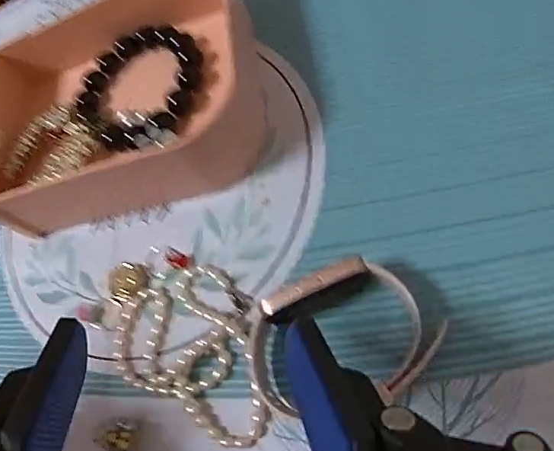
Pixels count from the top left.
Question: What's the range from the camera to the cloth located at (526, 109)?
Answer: Roughly 0.189 metres.

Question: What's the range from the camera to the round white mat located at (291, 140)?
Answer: Roughly 0.221 metres.

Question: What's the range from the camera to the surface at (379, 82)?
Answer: Roughly 0.218 metres.

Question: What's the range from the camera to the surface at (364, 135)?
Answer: Roughly 0.210 metres.

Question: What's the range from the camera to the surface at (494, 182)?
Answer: Roughly 0.184 metres.

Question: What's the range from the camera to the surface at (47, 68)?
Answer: Roughly 0.287 metres.

